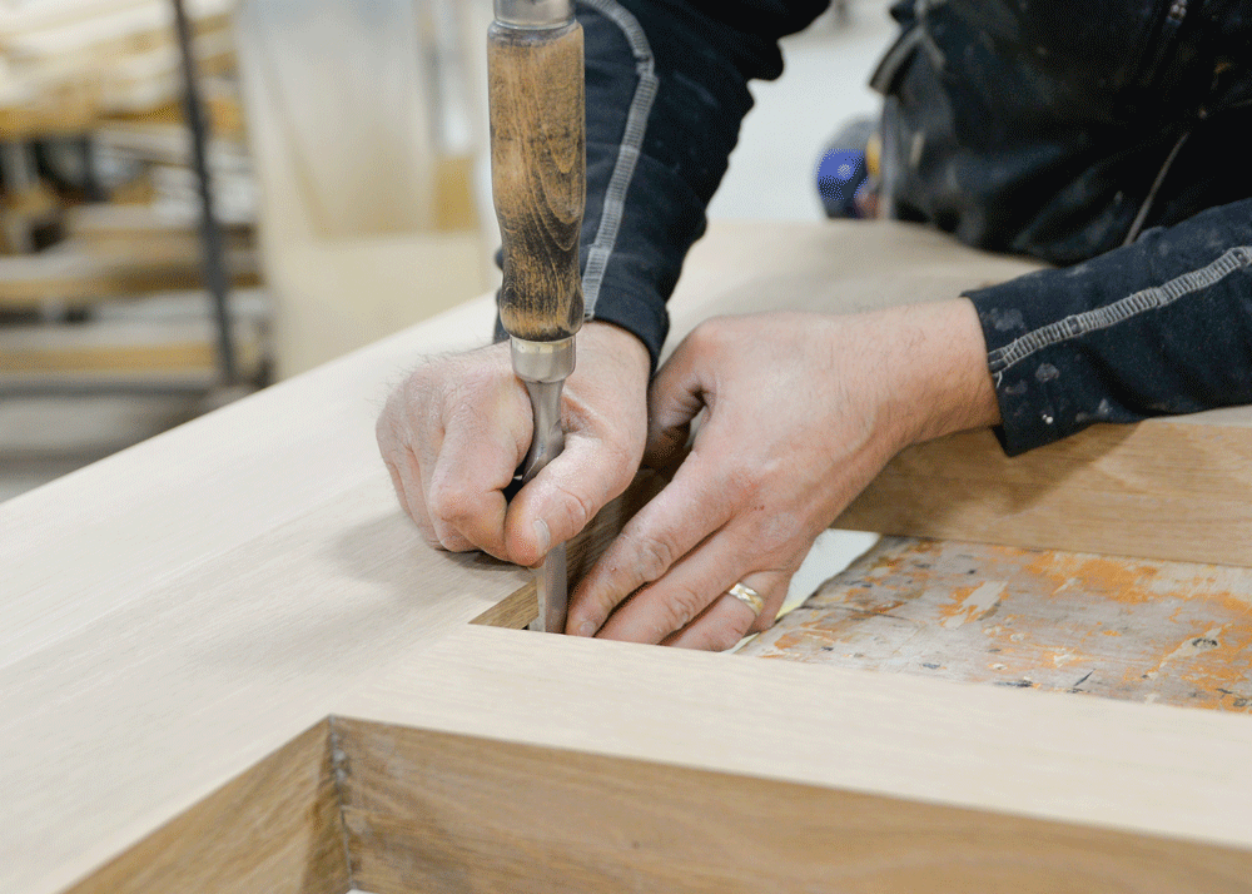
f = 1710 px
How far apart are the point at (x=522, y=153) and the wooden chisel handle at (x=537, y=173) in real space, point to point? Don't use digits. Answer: one centimetre
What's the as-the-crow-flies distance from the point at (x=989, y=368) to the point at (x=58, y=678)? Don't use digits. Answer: forty-five centimetres
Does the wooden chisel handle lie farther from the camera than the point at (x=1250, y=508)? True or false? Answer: false
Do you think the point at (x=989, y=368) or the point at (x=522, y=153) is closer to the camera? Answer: the point at (x=522, y=153)
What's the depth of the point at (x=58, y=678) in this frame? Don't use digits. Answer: sixty-six centimetres
